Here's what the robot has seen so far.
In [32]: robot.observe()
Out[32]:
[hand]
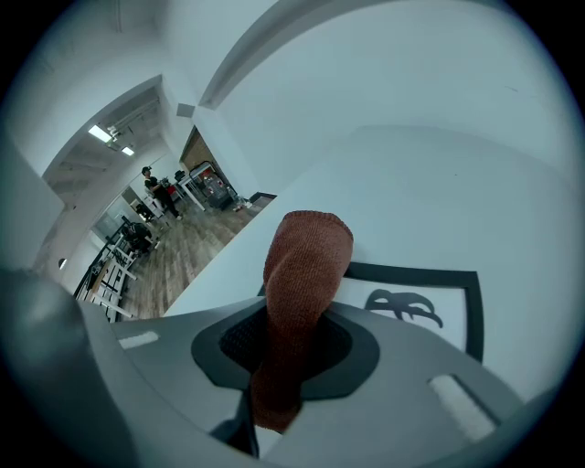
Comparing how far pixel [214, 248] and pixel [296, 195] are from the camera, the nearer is pixel [296, 195].
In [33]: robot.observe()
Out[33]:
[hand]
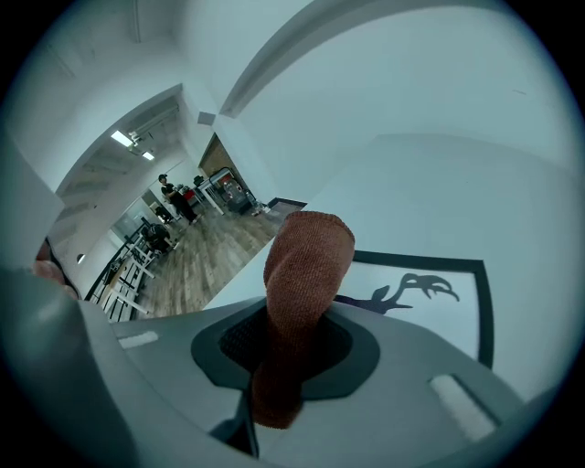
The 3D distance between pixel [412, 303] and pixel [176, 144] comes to 655.1 cm.
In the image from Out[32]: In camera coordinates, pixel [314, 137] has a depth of 77.9 cm.
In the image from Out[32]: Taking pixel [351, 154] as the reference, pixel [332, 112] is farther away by 28.5 cm.
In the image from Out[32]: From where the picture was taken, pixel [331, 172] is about 26.6 cm away.
